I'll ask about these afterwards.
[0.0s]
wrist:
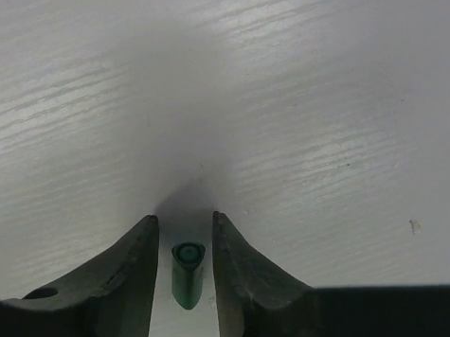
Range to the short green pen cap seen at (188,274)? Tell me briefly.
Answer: The short green pen cap seen at (188,274) sits about 14.5 cm away.
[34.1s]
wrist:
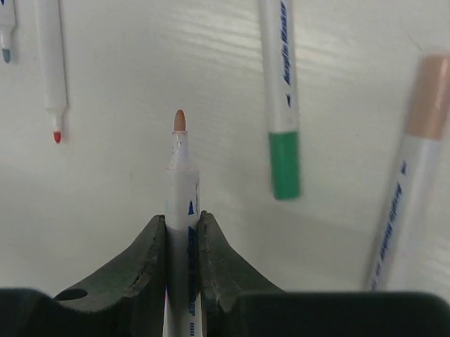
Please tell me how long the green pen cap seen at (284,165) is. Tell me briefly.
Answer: About 3.0 cm.
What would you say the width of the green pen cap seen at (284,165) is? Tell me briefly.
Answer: Looks like 1.3 cm.
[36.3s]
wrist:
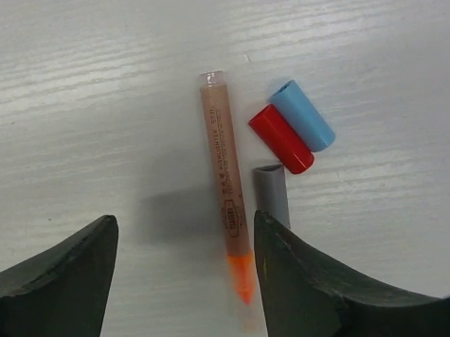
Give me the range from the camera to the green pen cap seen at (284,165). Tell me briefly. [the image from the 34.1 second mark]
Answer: Around 16.6 cm.
